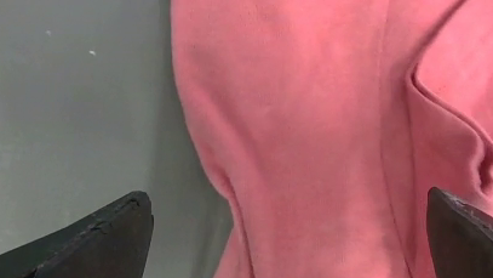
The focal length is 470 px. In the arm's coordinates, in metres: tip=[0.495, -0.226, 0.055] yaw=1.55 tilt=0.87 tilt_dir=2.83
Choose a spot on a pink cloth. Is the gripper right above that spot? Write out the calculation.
Pink cloth: at (402, 22)
Going straight down, the gripper lands at: (270, 193)
Error right in the image ≈ 0.051 m
Error up in the image ≈ 0.062 m
Image right, in the arm's axes = (cos(yaw), sin(yaw)) = (cos(1.55), sin(1.55)) = (0.021, 1.000)
Image up, in the arm's axes = (-sin(yaw), cos(yaw)) = (-1.000, 0.021)
Move = error right · image right + error up · image up = 0.051 · (0.021, 1.000) + 0.062 · (-1.000, 0.021) = (-0.061, 0.052) m
Goal = tip + move = (0.495, -0.226) + (-0.061, 0.052) = (0.434, -0.174) m
Distance to move = √((-0.061)² + 0.052²) = 0.080 m
Lined up (within 0.02 m)? 0.080 ≥ 0.02, so no
